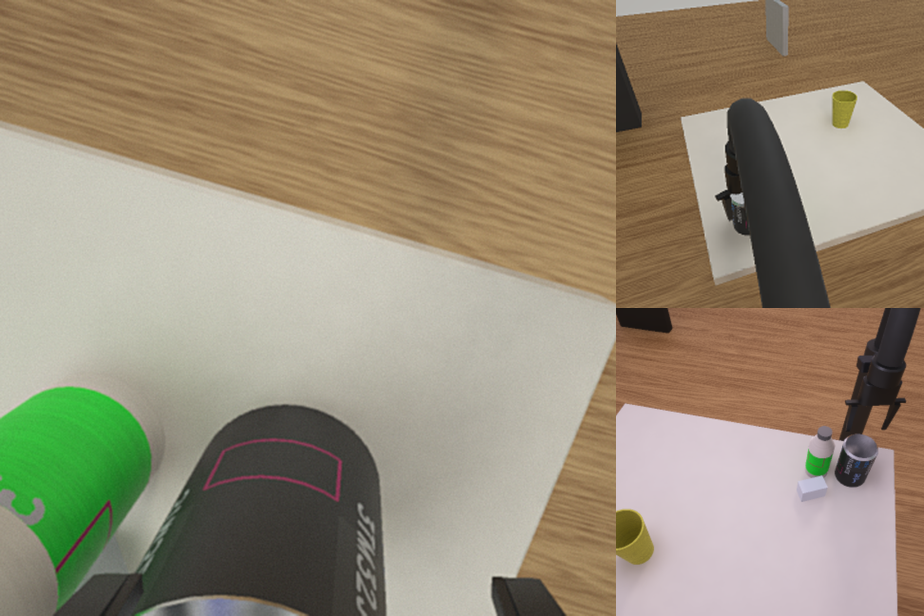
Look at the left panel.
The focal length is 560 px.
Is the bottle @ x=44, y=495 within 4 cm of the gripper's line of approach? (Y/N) N
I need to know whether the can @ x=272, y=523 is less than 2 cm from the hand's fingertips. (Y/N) N
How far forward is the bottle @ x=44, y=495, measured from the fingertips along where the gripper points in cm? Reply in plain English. Ignoring sideways offset, the bottle @ x=44, y=495 is ahead of the fingertips along the gripper's axis by 3.9 cm.
